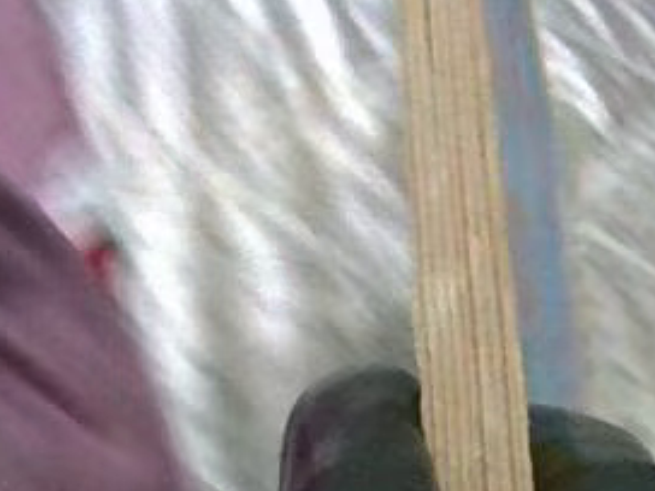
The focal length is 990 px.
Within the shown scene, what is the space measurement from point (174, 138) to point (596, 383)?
0.152 m

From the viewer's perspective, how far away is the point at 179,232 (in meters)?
0.284

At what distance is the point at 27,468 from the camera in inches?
6.53

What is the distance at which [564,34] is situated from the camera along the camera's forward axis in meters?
0.493

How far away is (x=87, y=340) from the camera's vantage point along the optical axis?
188 millimetres

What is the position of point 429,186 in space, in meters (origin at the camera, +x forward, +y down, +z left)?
(0.087, -0.005, -0.009)

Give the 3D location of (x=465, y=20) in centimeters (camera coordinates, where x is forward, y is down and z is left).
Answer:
(9.2, -2.0, -1.3)

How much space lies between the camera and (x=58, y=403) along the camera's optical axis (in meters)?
0.179

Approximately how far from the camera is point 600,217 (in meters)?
0.370

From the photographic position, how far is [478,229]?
8.3 cm

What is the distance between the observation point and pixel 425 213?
86mm

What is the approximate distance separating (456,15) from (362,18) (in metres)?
0.343

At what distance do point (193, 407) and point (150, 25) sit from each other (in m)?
0.180

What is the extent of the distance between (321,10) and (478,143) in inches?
13.57

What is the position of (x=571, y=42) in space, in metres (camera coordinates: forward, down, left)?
(0.488, -0.099, -0.120)

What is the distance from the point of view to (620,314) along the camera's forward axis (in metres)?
0.324
